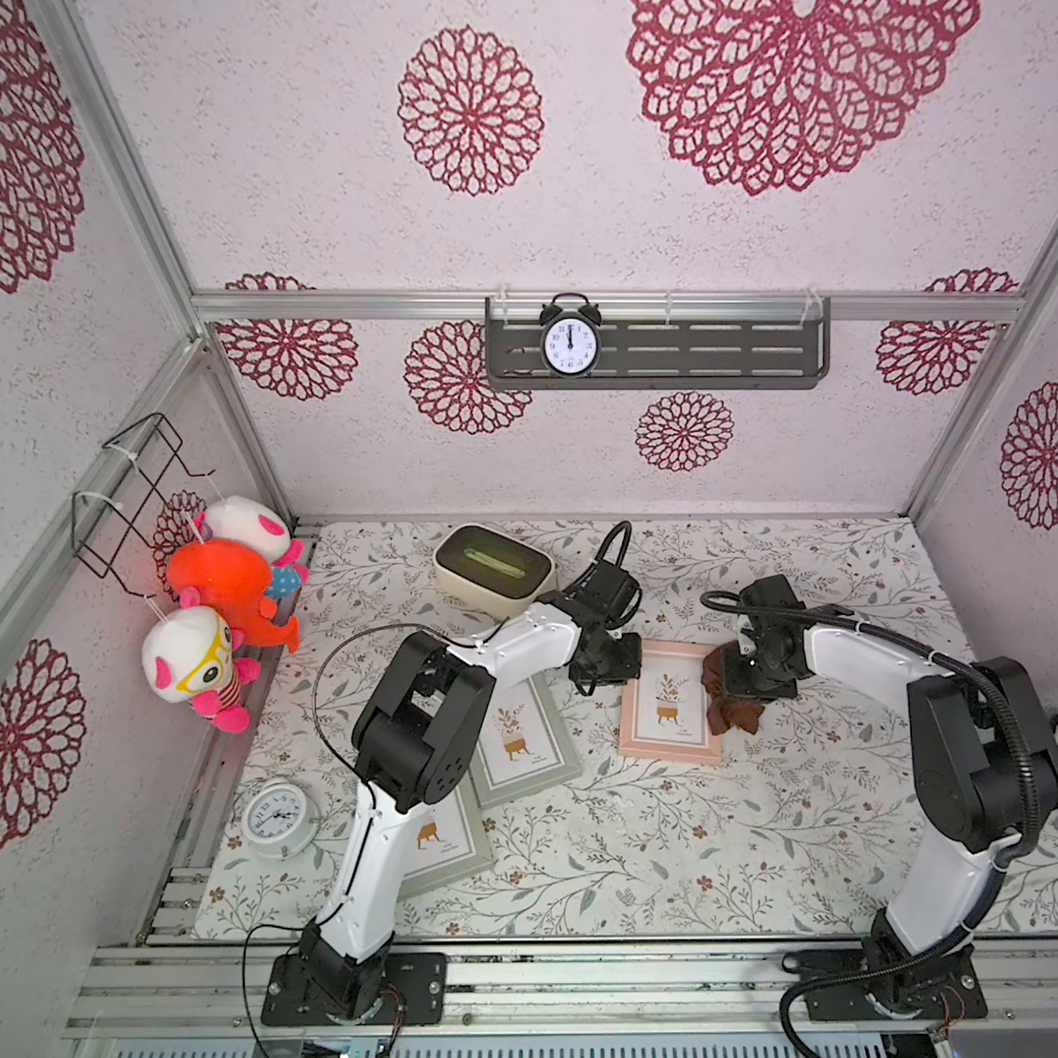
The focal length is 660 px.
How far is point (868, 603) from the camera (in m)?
1.12
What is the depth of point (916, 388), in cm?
108.3
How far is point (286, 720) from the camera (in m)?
0.98
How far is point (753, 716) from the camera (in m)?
0.95
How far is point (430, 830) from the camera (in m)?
0.86
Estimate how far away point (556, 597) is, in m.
0.78
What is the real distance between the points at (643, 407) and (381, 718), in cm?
72.5
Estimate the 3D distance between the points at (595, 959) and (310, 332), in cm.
94.5
